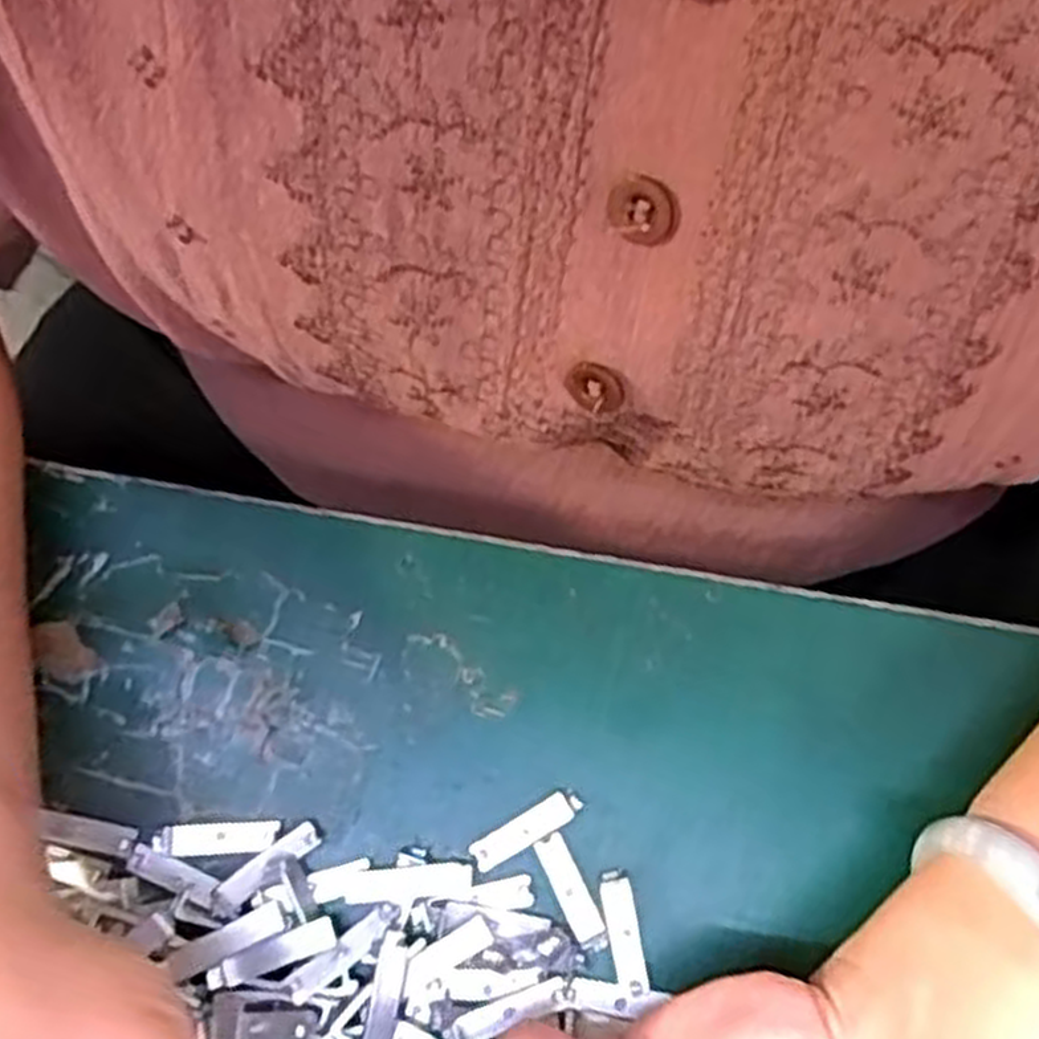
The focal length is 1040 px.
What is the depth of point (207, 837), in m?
0.252
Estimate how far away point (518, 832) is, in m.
0.254
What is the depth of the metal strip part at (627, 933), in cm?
24.9
